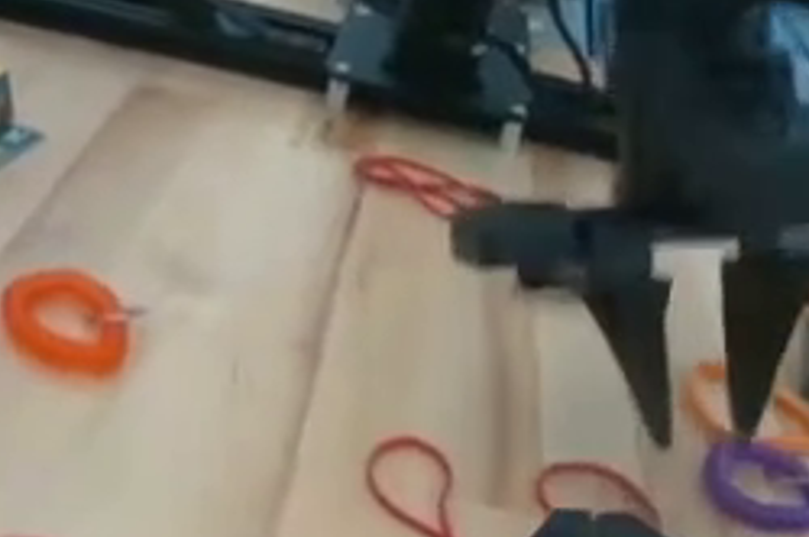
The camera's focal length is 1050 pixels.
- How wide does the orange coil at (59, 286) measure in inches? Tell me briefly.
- The orange coil at (59, 286) measures 1.9 inches across.
